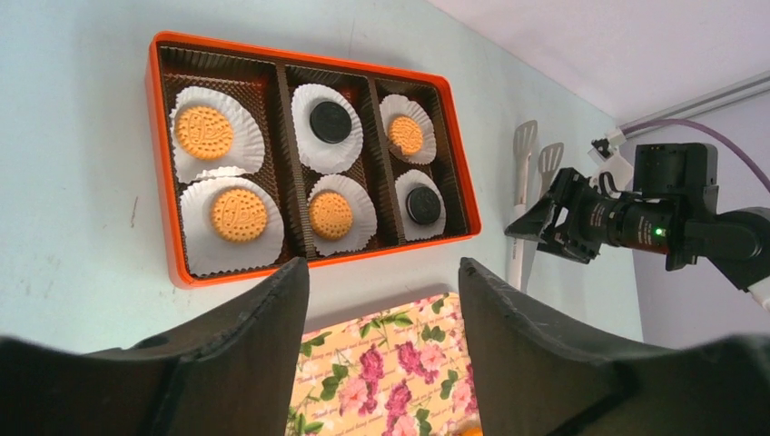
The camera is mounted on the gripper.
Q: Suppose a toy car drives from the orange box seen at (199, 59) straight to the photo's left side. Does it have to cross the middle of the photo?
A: No
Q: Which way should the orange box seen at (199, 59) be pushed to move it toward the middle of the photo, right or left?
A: Right
